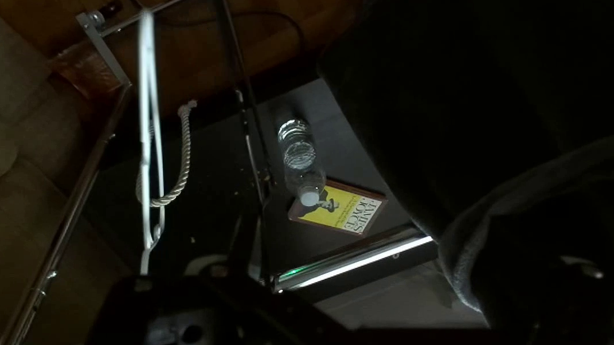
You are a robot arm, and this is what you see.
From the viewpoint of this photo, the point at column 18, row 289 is 88.3 cm away.
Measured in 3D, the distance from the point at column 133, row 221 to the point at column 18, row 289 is 31.0 cm.
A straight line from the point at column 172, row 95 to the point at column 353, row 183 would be 65.4 cm long.
